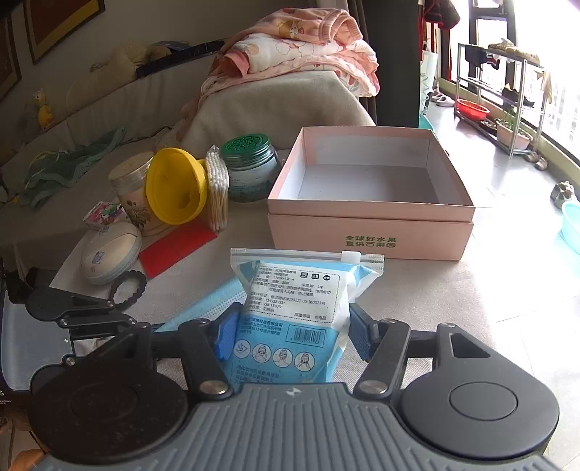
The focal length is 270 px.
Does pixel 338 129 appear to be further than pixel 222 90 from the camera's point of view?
No

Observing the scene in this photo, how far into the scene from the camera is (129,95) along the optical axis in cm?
90.4

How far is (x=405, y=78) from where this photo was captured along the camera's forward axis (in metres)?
0.817

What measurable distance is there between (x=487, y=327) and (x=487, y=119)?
99.92 inches

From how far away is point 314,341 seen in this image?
97mm

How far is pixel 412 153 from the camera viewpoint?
0.364 m

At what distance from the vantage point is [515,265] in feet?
2.697

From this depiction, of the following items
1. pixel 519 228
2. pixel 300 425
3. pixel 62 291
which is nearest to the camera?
pixel 300 425

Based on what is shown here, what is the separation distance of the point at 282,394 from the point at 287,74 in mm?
500

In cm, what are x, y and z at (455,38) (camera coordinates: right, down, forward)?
(182.7, -231.3, 194.9)

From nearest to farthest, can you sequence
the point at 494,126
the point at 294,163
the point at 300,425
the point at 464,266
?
1. the point at 300,425
2. the point at 464,266
3. the point at 294,163
4. the point at 494,126

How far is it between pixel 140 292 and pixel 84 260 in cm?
10.7

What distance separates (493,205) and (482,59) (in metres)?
1.470

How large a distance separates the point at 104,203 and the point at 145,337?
45.2cm

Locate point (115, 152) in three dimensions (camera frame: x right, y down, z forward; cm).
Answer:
(-75.5, -39.1, 92.1)

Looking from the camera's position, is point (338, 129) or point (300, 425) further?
point (338, 129)

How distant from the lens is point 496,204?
1083mm

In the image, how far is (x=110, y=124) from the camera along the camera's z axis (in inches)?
38.54

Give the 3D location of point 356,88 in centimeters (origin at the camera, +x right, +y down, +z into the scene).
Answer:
(13.6, -33.7, 50.6)

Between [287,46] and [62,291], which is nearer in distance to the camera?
[62,291]

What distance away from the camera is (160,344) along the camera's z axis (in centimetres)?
7.6

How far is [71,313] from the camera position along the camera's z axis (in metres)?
0.165
